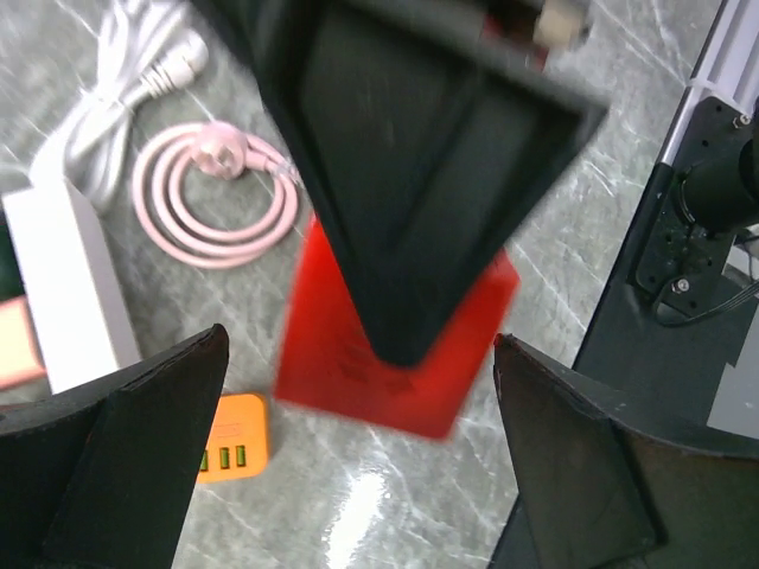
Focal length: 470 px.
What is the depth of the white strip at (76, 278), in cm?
25.6
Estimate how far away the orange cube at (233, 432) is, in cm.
27.6
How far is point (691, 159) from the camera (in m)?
0.400
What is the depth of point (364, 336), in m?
0.124
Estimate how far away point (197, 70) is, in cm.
32.8
